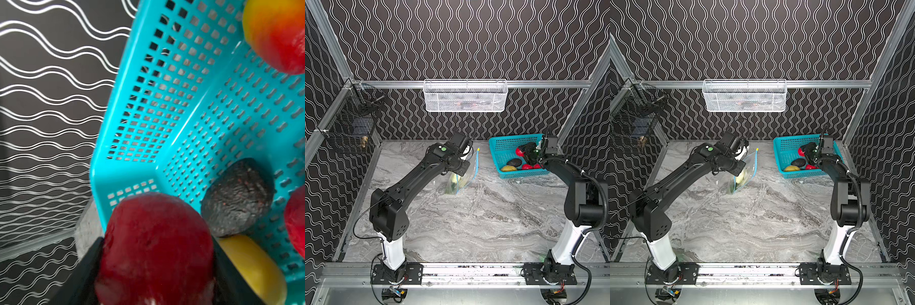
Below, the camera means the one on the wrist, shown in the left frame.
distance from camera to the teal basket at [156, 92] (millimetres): 192
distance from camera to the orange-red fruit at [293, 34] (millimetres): 109
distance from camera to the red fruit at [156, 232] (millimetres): 69
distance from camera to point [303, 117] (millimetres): 141
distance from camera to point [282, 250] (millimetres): 160
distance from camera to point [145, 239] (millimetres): 67
